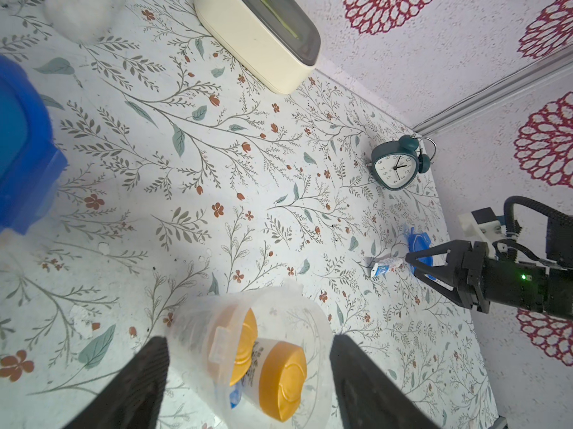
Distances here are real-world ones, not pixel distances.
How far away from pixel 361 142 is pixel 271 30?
295 mm

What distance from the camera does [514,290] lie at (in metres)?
0.360

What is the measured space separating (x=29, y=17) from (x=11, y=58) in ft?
0.154

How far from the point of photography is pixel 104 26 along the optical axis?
227mm

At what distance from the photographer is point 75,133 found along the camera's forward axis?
199 mm

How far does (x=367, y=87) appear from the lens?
24.62 inches

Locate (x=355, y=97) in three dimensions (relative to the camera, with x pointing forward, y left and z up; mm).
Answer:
(573, -153, 251)

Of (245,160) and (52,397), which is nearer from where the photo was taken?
(52,397)

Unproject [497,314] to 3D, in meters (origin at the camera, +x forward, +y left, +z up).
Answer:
(0.667, -0.511, -0.230)

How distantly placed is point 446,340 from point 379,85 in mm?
562

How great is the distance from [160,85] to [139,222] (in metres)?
0.158

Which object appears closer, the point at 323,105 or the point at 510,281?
the point at 510,281

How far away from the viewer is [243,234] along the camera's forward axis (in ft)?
0.954

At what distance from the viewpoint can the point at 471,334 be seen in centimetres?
62.6

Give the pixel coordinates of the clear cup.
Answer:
[188, 323]

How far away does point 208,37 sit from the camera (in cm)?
33.0

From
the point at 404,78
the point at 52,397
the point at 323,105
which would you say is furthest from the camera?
the point at 404,78

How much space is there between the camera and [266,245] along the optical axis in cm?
31.0
